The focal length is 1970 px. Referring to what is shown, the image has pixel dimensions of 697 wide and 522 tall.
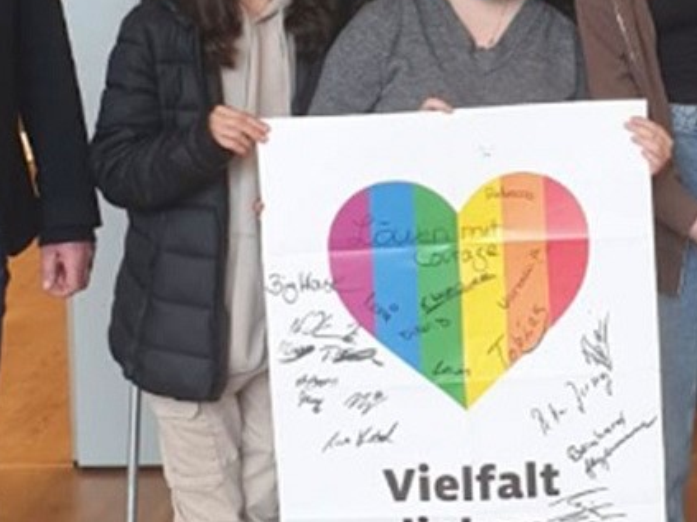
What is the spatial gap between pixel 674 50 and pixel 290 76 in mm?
546

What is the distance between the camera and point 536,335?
8.68ft

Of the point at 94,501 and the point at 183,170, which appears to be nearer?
the point at 183,170

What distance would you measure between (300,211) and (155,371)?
318 mm

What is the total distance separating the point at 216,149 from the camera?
2.66 meters

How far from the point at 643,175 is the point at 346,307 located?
1.43 feet

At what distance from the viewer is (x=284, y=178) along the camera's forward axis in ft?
8.66

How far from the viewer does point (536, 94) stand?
2732 millimetres

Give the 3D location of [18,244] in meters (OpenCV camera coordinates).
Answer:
(-0.46, -0.02, 2.84)

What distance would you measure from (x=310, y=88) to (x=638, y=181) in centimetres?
51

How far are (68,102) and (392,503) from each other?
2.50 feet

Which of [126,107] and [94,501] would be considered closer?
[126,107]

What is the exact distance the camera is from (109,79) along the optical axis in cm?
279

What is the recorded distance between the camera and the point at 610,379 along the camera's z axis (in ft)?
8.67

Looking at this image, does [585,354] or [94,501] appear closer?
[585,354]

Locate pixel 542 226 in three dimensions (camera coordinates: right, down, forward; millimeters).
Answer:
(260, -46, 2631)

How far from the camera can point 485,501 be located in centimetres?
268

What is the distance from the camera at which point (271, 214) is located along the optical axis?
2.65 m

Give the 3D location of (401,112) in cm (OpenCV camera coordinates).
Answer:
(7, -20, 267)

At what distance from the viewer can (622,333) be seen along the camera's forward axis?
104 inches

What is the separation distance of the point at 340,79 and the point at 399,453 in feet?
1.70
